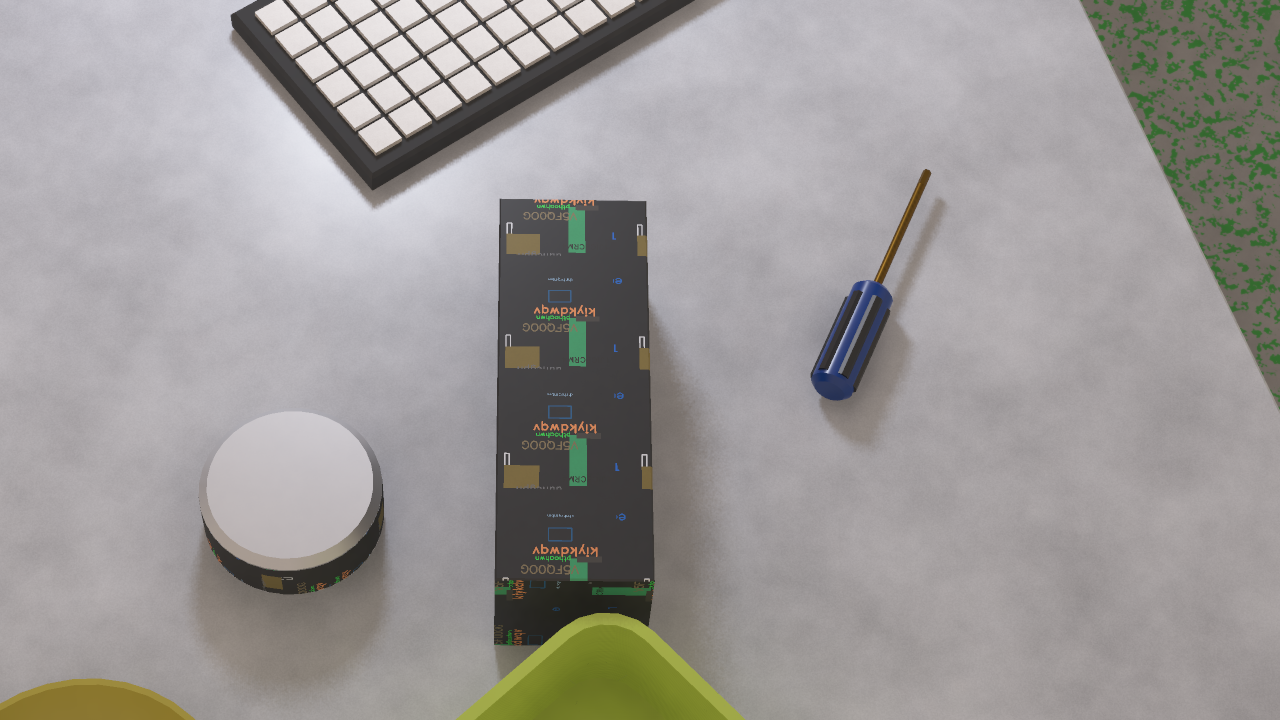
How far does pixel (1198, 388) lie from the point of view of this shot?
1.27 m
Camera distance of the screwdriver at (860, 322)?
1.25 m
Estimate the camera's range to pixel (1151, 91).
2.53 m
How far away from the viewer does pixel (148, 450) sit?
1.22 m
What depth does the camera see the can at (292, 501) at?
1.17 m
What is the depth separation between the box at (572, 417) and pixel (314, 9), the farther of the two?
0.18 m
